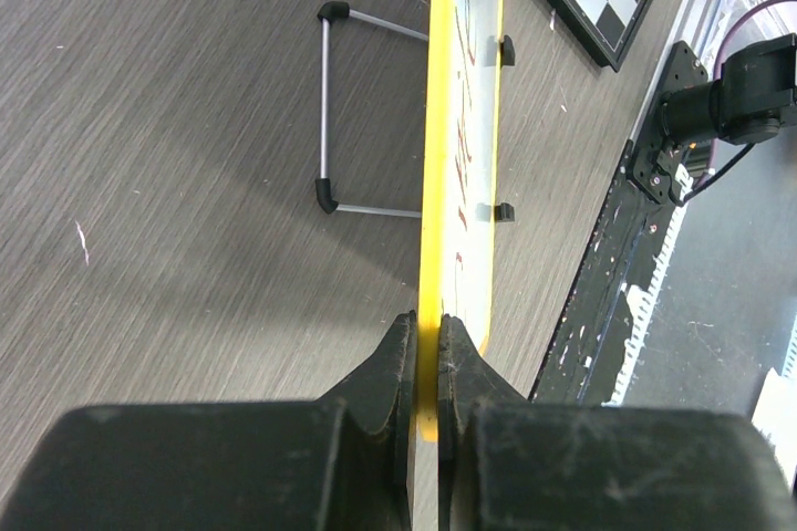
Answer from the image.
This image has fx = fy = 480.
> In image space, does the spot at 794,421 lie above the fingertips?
no
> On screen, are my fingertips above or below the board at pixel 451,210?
below
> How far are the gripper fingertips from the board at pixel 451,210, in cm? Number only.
4
